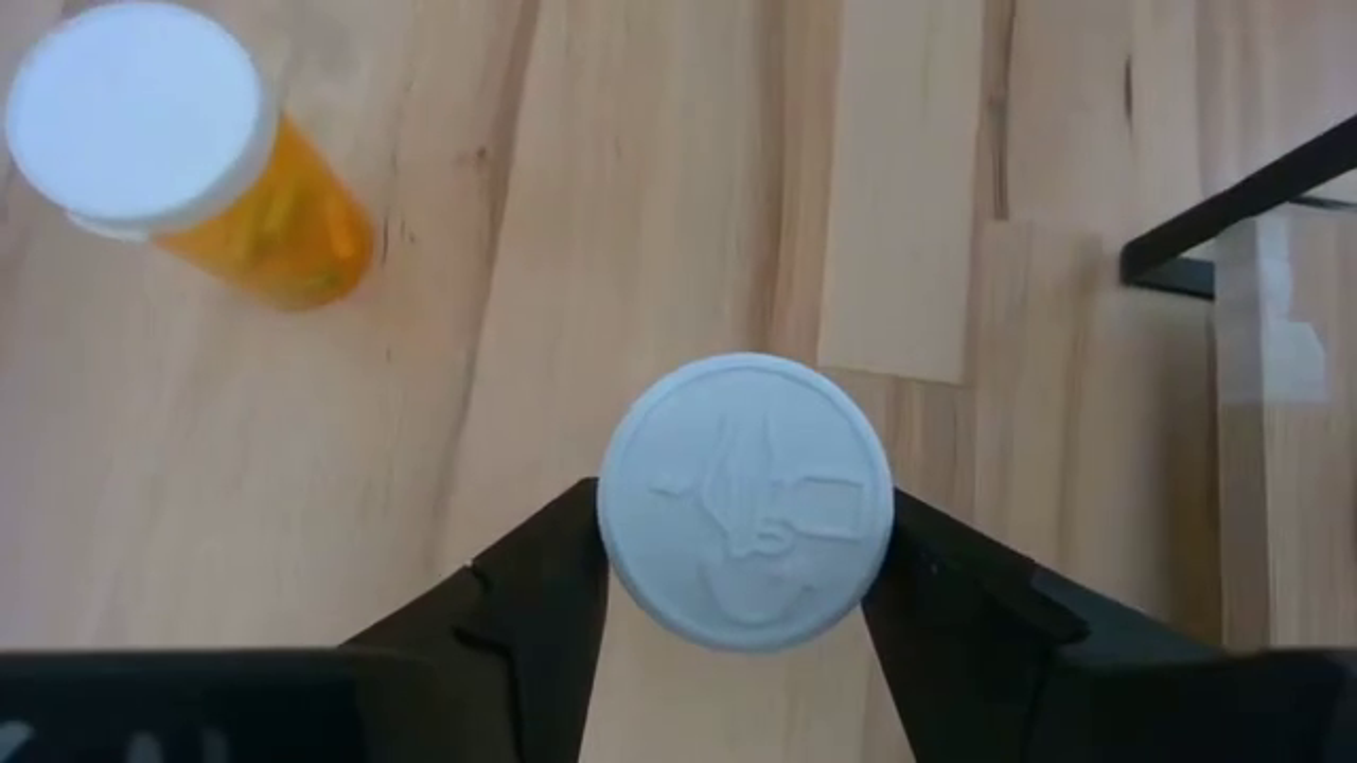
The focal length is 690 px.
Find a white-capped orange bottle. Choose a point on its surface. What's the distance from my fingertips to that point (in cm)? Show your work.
Where the fingertips would meet: pixel (742, 503), depth ≈ 10.9 cm
White-capped orange bottle: pixel (157, 145), depth ≈ 12.7 cm
Forward = object depth - fingertip depth = 12.7 - 10.9 = 1.8 cm
Right of the fingertips ≈ -10.7 cm
Down from the fingertips ≈ -6.3 cm
Total distance = √(forward² + right² + down²) = √(1.8² + (-10.7)² + (-6.3)²) = 12.5 cm
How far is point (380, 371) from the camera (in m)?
0.187
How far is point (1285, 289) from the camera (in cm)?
15.3
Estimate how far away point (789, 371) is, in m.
0.089
